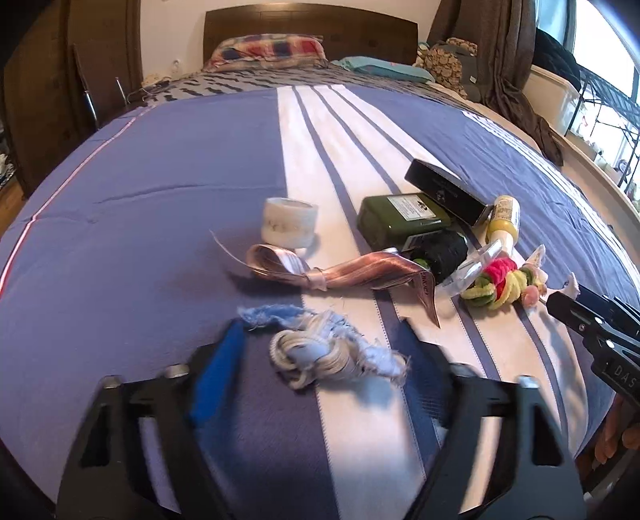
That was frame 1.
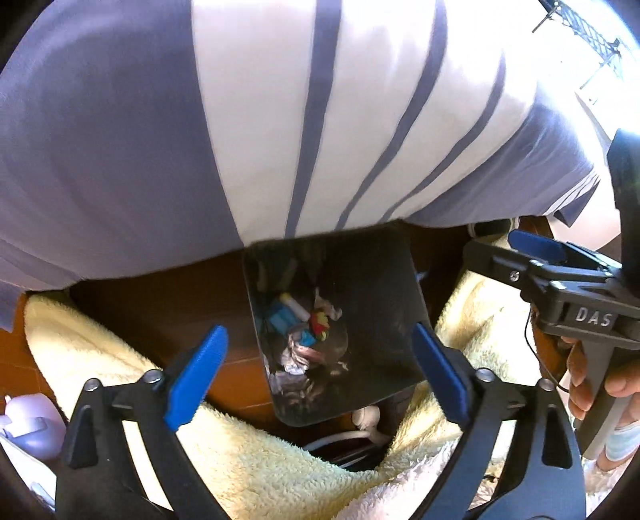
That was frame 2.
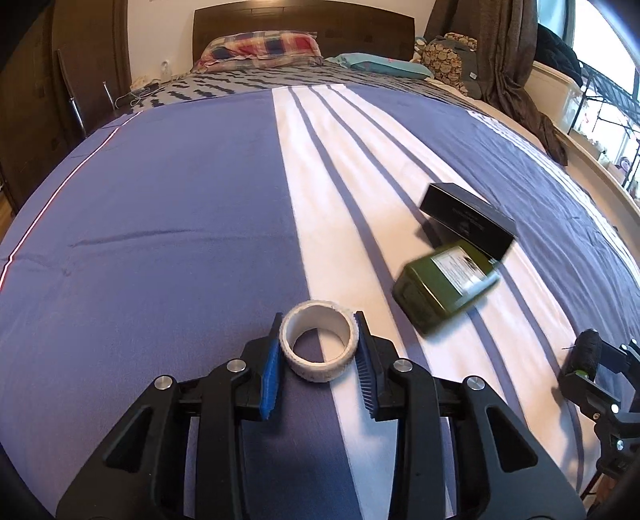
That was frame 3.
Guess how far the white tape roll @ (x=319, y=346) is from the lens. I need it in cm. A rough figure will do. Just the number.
12
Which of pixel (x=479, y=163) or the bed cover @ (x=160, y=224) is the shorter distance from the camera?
bed cover @ (x=160, y=224)
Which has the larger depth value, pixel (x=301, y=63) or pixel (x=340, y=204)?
pixel (x=301, y=63)
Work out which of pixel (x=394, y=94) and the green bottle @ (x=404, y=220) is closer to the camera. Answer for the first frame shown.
green bottle @ (x=404, y=220)
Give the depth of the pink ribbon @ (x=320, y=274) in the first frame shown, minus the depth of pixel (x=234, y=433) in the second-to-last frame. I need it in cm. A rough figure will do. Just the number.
-6
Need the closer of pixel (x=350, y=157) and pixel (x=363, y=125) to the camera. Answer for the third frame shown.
pixel (x=350, y=157)
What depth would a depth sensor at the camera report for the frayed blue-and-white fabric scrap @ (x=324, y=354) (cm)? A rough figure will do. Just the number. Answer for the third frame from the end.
10
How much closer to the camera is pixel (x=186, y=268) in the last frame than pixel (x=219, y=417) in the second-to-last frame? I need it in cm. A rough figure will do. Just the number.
6
